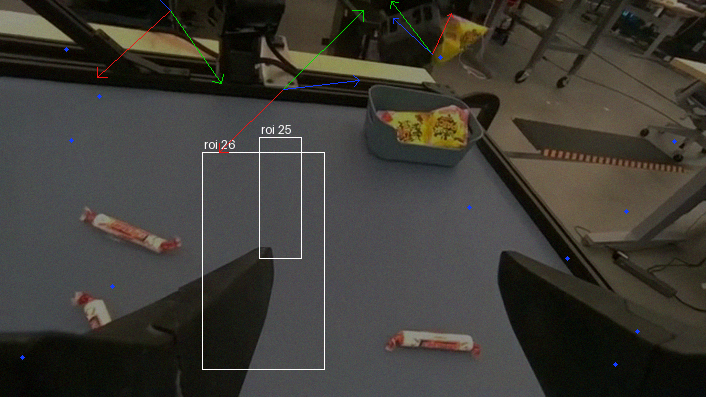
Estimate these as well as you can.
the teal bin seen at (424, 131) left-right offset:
84 mm right.
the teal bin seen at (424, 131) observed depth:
488 mm.
